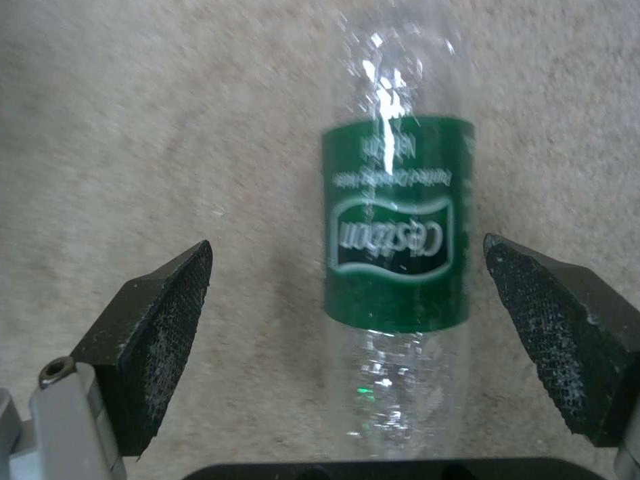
Which sits in front relative to the camera, the point at 59,406 or the point at 573,206? Answer in a sentence.
The point at 59,406 is in front.

How much distance separates the camera from the point at 120,225, in cm? Answer in a sentence.
Its depth is about 17.1 cm.

Range to the point at 43,181, in cm? Tell me briefly.
Looks like 17.4 cm.

I want to know how far the point at 269,375 is from the camera. (in cm) Tell me briefly.
Roughly 16.9 cm.

distance camera the point at 145,132
(in cm) Tell me briefly.
About 17.0 cm from the camera.

